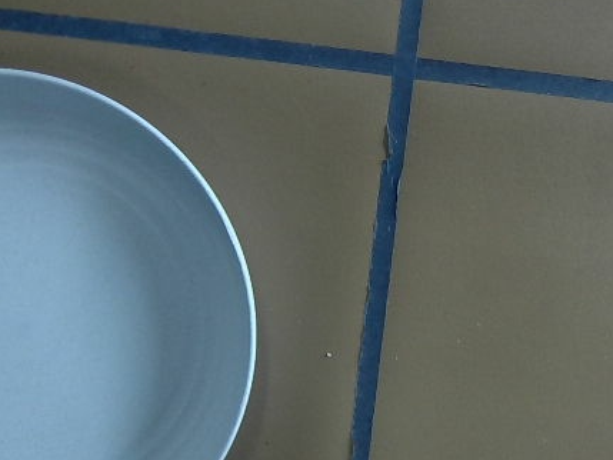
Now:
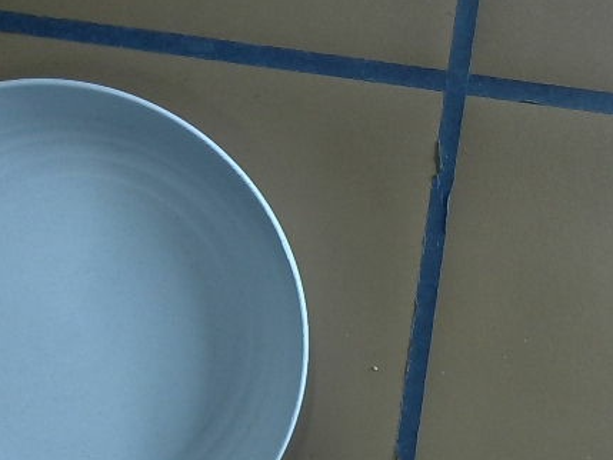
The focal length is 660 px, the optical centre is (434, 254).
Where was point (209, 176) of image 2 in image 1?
[155, 164]
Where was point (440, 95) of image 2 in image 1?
[388, 79]
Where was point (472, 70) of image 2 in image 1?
[419, 54]
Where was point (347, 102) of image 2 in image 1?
[295, 88]
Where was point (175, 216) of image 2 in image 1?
[122, 205]
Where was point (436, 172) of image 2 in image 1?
[385, 157]
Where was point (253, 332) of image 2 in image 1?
[204, 320]
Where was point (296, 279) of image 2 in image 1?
[243, 268]
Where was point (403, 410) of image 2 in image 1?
[358, 396]
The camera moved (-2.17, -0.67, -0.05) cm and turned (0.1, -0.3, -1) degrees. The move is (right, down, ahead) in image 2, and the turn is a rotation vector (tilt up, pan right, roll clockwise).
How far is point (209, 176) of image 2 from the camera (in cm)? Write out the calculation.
Same point in image 1: (155, 164)
Lens distortion: small
Without the rotation = (155, 164) rotated by (-0.1, 0.3, 1) degrees = (161, 161)
Shift in x = 161 - 209 = -48 px
Pixels from centre = 161 - 434 = -273 px
Depth = (focal length * move right - pixels from centre * move ahead) / shift = (660 * (-2.17) - (-273) * (-0.05)) / (-48) = (-1432.2 - 13.65) / (-48) = -1445.85 / (-48) = 30.1 cm
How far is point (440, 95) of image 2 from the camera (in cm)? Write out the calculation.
Same point in image 1: (388, 79)
Lens distortion: small
Without the rotation = (388, 79) rotated by (-0.1, 0.3, 1) degrees = (395, 80)
Shift in x = 395 - 440 = -45 px
Pixels from centre = 395 - 434 = -39 px
Depth = (focal length * move right - pixels from centre * move ahead) / shift = (660 * (-2.17) - (-39) * (-0.05)) / (-45) = (-1432.2 - 1.95) / (-45) = -1434.15 / (-45) = 31.9 cm
